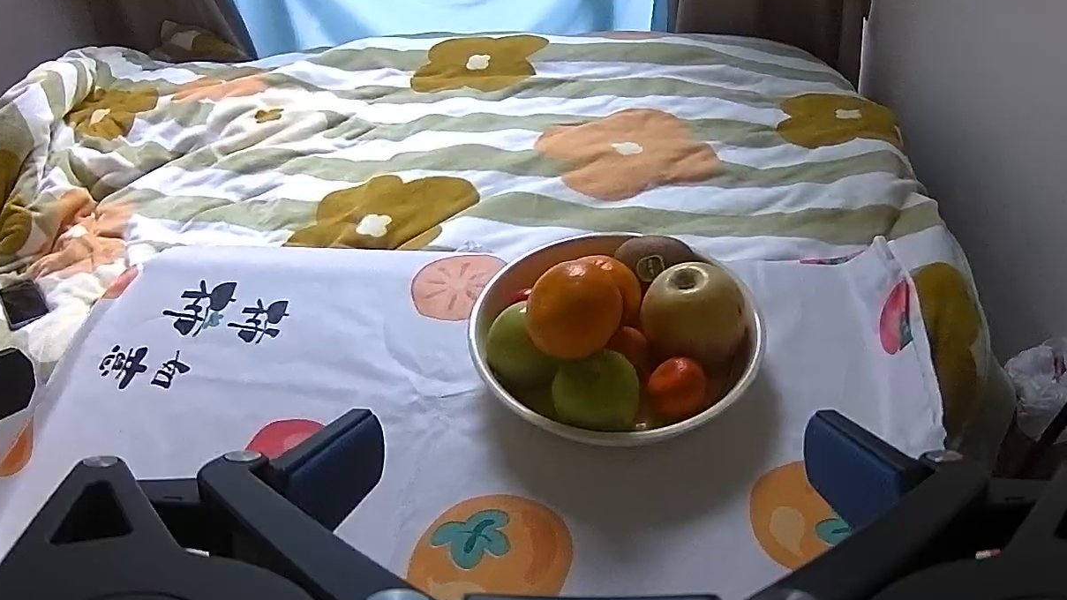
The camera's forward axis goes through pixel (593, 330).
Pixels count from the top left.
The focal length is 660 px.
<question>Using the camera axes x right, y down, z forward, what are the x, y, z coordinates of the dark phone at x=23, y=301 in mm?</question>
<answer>-916, 62, 772</answer>
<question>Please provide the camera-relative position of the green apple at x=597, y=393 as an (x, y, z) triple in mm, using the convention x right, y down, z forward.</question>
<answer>5, 75, 376</answer>
